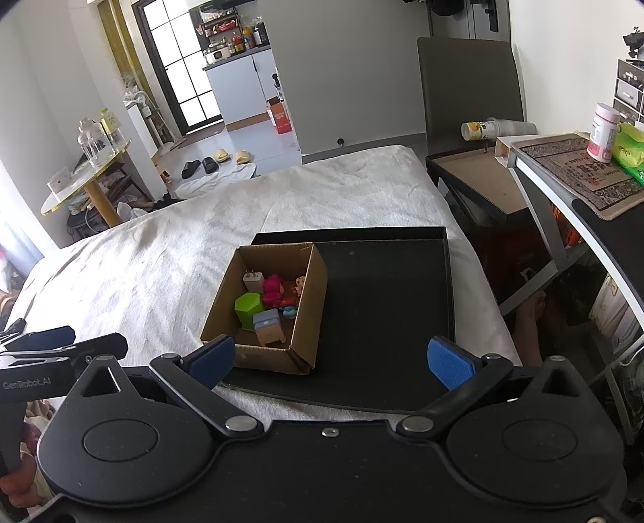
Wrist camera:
### Determine the physical width of the cardboard box at (289, 260).
180 millimetres

### Which one's further back, the cardboard box at (289, 260) or the black tray at (372, 349)?
The cardboard box

### How far from the camera would you say the green block at (249, 304) is?
494 millimetres

